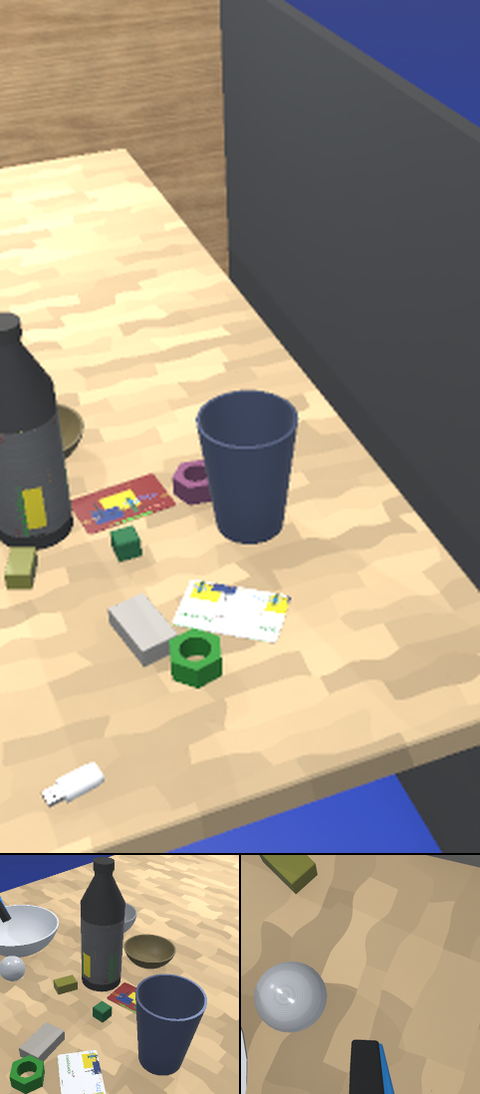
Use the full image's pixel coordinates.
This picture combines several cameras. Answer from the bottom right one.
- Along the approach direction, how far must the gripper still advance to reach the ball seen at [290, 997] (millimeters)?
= 53
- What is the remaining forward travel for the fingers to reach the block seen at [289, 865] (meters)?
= 0.12
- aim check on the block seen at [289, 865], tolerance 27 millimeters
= no
